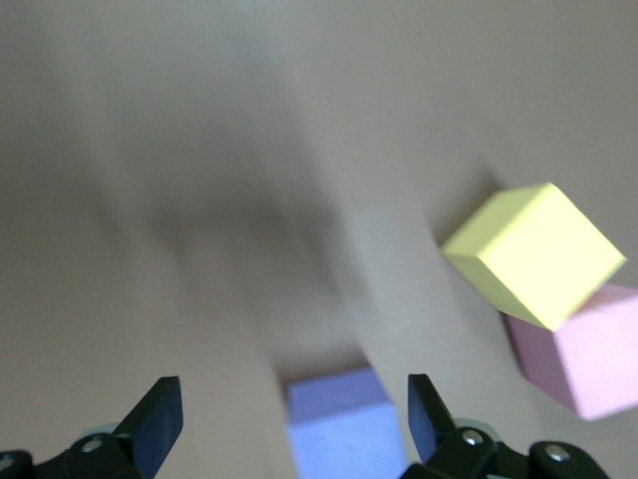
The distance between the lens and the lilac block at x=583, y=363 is 217 millimeters.
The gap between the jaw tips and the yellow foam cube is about 147 millimeters.
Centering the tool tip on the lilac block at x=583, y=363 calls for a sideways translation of 160 millimeters right.
